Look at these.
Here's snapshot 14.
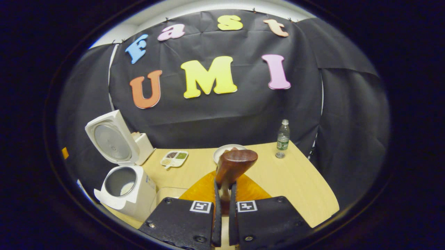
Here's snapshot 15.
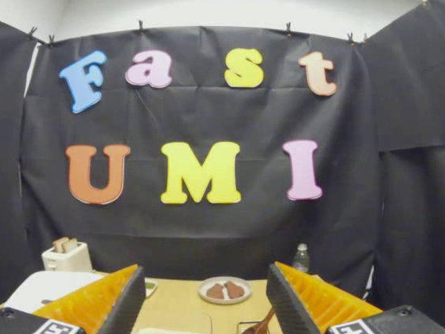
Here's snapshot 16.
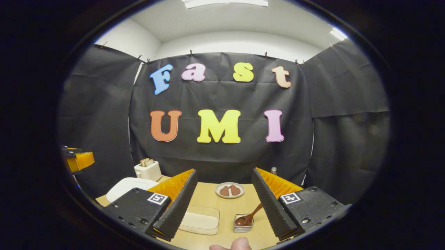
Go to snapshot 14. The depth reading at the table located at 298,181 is 0.35 metres.
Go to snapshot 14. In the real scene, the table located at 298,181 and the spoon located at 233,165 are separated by 0.47 metres, point to point.
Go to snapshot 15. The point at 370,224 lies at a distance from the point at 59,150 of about 1.61 metres.
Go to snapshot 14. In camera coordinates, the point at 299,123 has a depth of 0.77 metres.
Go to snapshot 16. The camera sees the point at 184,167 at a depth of 0.89 metres.
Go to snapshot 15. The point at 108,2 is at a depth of 1.32 metres.
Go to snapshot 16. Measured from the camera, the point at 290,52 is 1.07 metres away.
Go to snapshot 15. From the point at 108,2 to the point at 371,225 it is 2.35 metres.
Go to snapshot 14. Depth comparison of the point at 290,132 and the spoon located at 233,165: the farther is the point at 290,132.
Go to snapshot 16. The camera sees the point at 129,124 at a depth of 0.76 metres.
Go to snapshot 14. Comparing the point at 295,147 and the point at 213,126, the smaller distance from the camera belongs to the point at 295,147.
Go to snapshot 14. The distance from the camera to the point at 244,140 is 0.82 metres.
